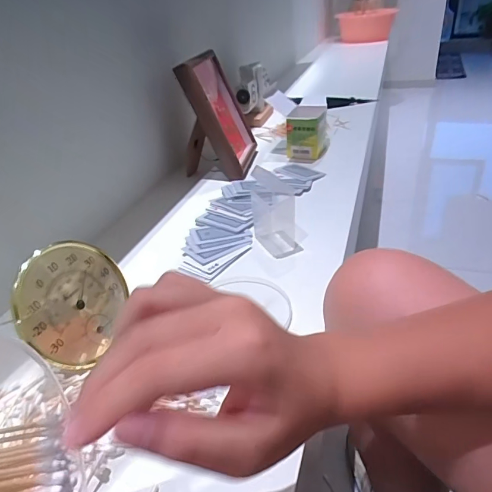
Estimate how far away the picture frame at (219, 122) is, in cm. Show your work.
Edges: (211, 49), (228, 179)
Physical size: about 25.9 cm
Apparent size = sqrt((228 - 211)^2 + (179 - 49)^2) = 131 px
Focal length: about 390 px
Depth = focal length * physical size / apparent size = 390 * 25.9 / 131 = 77.1 cm
